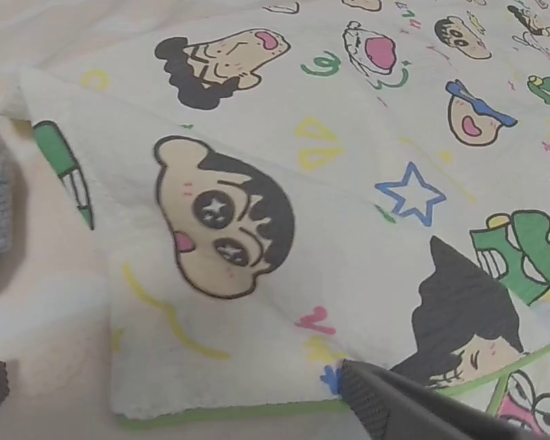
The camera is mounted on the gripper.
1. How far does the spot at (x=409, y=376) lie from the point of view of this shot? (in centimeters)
9.6cm.
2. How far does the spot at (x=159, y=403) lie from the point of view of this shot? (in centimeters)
8.5cm.
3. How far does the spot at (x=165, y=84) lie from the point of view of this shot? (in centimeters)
14.4cm.
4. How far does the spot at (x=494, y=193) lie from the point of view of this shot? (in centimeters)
15.0cm.
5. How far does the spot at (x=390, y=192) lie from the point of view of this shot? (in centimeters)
13.1cm.
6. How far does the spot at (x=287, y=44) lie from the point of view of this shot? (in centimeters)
17.2cm.
